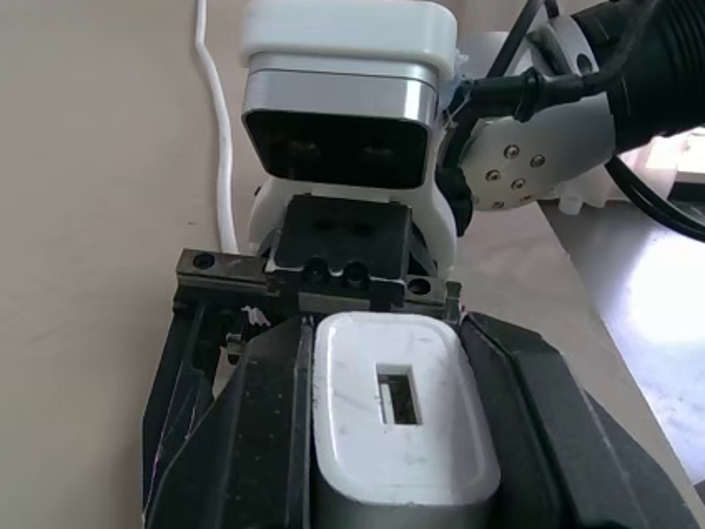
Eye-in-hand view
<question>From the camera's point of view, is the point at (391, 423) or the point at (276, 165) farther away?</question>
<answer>the point at (276, 165)</answer>
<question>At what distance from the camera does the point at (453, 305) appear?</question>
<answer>17.9 centimetres</answer>
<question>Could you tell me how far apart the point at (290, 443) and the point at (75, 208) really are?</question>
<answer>25.4 centimetres</answer>
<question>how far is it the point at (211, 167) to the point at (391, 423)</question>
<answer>27.8 centimetres</answer>
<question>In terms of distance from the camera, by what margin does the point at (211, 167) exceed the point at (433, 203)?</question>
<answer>15.3 centimetres</answer>
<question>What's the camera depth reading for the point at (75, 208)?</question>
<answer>28.9 centimetres</answer>
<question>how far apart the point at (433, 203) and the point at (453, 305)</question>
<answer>2.9 centimetres</answer>
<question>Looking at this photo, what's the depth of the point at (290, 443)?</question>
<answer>6.8 centimetres</answer>
